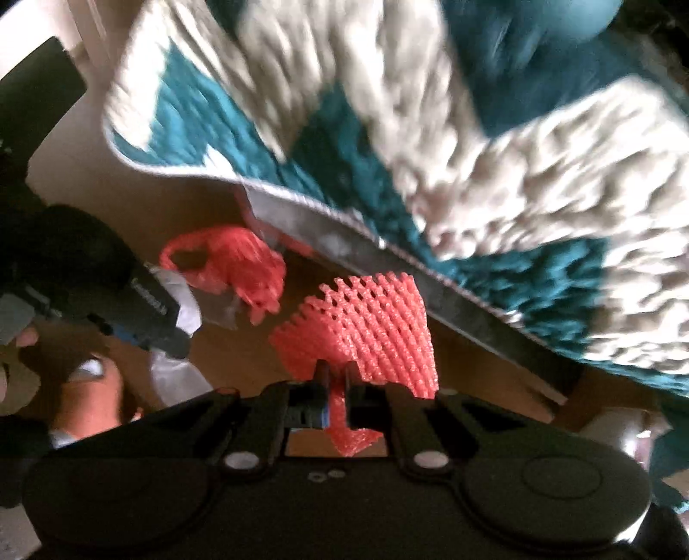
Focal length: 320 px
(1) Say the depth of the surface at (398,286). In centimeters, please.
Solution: about 17.5 cm
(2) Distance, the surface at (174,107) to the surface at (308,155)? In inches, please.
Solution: about 4.9 in
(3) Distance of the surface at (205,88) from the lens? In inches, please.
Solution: about 7.3 in
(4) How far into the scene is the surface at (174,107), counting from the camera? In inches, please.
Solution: about 8.0 in
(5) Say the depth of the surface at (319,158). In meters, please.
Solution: about 0.192 m
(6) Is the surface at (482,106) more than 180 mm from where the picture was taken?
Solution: nope
